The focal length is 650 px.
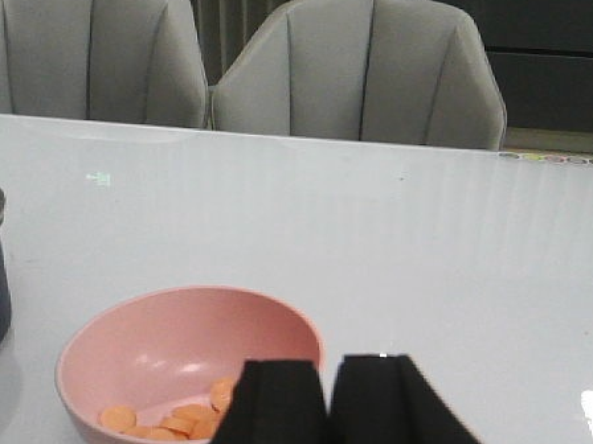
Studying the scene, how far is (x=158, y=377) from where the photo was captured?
1.302ft

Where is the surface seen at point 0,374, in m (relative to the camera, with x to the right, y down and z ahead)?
(-0.187, 0.097, 0.419)

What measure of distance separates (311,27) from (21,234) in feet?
2.201

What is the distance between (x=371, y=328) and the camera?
47.2 cm

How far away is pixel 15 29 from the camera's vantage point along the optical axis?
113.4cm

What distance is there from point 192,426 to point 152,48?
2.881 ft

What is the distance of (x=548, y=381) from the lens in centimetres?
42.2

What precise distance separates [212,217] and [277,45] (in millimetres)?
544

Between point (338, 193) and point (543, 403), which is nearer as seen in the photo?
point (543, 403)

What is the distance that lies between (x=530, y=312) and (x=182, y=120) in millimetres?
723

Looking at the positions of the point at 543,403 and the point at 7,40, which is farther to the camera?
the point at 7,40

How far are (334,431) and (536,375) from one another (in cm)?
36.9

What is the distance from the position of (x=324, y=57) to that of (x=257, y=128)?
0.172 m

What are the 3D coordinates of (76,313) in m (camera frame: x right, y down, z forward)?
(-0.161, 0.068, 0.483)

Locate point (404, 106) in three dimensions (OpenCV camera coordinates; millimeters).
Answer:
(182, -195, 1090)

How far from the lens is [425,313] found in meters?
0.491

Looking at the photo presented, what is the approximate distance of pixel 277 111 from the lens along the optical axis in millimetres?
1100

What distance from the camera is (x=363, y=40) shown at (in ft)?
3.658

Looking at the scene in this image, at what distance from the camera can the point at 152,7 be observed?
3.686 ft

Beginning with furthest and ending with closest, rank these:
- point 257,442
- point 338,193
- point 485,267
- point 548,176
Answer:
point 548,176
point 338,193
point 485,267
point 257,442

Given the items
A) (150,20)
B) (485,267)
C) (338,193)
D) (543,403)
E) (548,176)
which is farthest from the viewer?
(150,20)

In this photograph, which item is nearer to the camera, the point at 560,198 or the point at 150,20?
the point at 560,198

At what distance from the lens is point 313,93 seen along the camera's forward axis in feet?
3.657
